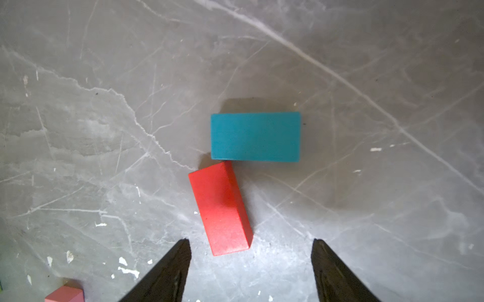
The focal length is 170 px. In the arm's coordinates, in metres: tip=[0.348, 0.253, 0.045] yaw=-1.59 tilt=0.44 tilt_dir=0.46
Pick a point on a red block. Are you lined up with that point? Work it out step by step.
Red block: at (221, 208)
Spot straight below the gripper: (258, 218)
Error right in the picture ≈ -0.023 m
Error up in the picture ≈ 0.012 m
Picture right, in the arm's axes = (cos(yaw), sin(yaw)) = (cos(-1.59), sin(-1.59)) = (-0.019, -1.000)
Picture up, in the arm's axes = (-sin(yaw), cos(yaw)) = (1.000, -0.019)
Move = error right × picture right + error up × picture up = -0.023 × (-0.019, -1.000) + 0.012 × (1.000, -0.019) = (0.012, 0.023) m
Goal = tip + move = (0.348, 0.253) + (0.012, 0.023) = (0.360, 0.276) m
Distance to move = √(0.012² + 0.023²) = 0.026 m
Lined up (within 0.02 m)? 0.026 ≥ 0.02, so no
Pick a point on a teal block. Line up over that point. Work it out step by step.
Teal block: at (255, 135)
Spot straight below the gripper: (258, 218)
Error right in the picture ≈ 0.000 m
Error up in the picture ≈ 0.059 m
Picture right, in the arm's axes = (cos(yaw), sin(yaw)) = (cos(-1.59), sin(-1.59)) = (-0.019, -1.000)
Picture up, in the arm's axes = (-sin(yaw), cos(yaw)) = (1.000, -0.019)
Move = error right × picture right + error up × picture up = 0.000 × (-0.019, -1.000) + 0.059 × (1.000, -0.019) = (0.059, -0.001) m
Goal = tip + move = (0.348, 0.253) + (0.059, -0.001) = (0.407, 0.252) m
Distance to move = √(0.059² + (-0.001)²) = 0.059 m
Already lined up (within 0.02 m)? 0.059 ≥ 0.02, so no
